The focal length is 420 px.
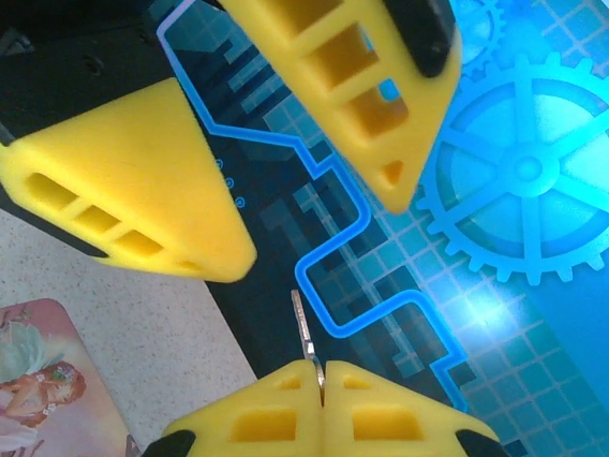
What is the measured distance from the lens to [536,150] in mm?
519

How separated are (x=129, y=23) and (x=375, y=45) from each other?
3.53 inches

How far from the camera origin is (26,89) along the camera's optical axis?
89mm

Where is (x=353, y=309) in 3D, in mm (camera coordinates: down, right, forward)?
(117, 70, 605)

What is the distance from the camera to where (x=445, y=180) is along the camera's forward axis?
56.0 cm

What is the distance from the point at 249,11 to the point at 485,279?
549 mm

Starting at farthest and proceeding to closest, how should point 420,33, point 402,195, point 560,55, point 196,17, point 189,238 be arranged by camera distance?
point 196,17
point 560,55
point 189,238
point 402,195
point 420,33

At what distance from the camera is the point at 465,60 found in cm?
55.0

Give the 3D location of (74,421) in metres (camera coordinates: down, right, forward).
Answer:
(0.143, -0.171, 0.314)

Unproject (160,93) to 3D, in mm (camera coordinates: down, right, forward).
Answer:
(-39, -41, 121)

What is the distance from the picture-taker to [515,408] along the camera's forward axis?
52.7 centimetres

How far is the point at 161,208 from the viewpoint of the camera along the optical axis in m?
0.105

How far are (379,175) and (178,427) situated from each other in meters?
0.057

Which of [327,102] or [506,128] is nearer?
[327,102]

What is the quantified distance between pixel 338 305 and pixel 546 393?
0.289 metres

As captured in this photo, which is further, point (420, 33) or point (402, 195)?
point (402, 195)

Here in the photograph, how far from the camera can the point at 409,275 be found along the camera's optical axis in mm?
577

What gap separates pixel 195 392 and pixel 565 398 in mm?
465

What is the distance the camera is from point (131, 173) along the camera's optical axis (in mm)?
102

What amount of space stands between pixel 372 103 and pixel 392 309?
1.758 feet

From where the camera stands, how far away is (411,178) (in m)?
0.084

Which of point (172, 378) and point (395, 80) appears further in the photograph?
point (172, 378)

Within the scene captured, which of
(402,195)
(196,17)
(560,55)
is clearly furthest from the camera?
(196,17)
